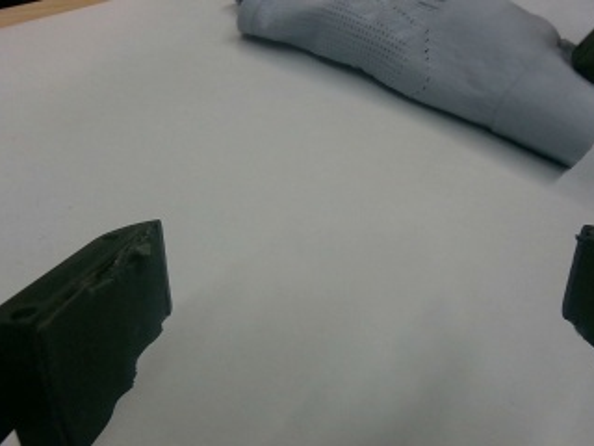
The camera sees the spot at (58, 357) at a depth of 61 millimeters.
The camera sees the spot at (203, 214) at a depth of 203 millimeters.
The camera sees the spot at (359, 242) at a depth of 191 millimeters.
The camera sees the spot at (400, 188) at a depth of 218 millimeters.
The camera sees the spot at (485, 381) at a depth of 145 millimeters.
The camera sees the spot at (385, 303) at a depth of 169 millimeters.
